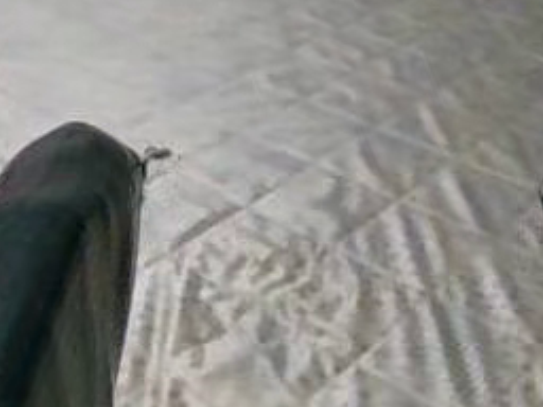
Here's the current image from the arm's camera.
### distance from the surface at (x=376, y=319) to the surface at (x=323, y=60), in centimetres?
roughly 44.0 centimetres

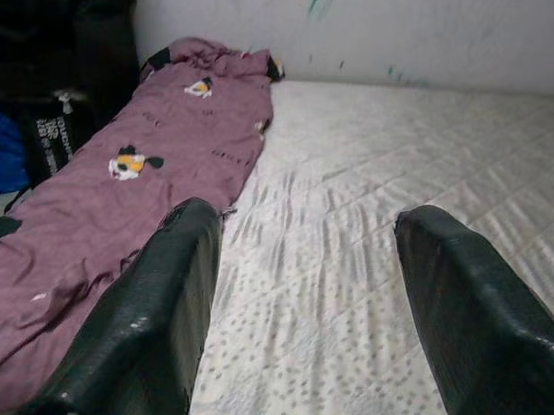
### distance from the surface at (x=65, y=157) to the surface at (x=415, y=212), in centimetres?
roughly 141.6 centimetres

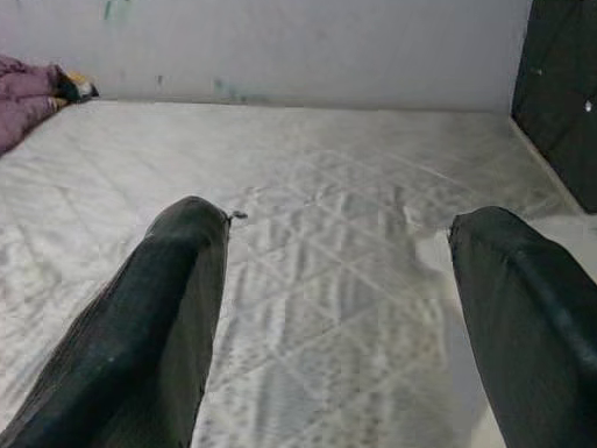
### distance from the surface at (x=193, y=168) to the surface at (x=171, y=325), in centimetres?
roughly 99.4 centimetres

